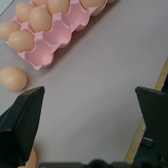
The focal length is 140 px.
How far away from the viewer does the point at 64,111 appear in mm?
201

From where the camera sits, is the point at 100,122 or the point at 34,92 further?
the point at 100,122

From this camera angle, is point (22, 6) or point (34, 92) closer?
point (34, 92)

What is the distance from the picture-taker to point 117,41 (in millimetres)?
233

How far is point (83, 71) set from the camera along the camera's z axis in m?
0.22

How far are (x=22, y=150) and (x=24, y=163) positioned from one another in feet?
0.03

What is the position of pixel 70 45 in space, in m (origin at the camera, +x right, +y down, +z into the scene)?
(-0.025, -0.069, 0.249)

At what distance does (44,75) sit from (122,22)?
16.6cm

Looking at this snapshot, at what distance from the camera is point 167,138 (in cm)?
7.0

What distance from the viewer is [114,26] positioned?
9.72 inches

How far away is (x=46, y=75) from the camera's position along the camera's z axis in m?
0.23

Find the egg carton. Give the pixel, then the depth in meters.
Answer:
(48,52), 0.236 meters

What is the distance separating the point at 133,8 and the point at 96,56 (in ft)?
0.40

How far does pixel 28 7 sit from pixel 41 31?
0.07m

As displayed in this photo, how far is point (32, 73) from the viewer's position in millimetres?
241

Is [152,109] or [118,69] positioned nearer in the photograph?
[152,109]

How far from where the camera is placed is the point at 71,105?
8.00 inches

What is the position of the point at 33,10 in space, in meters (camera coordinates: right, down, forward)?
(-0.087, -0.127, 0.230)
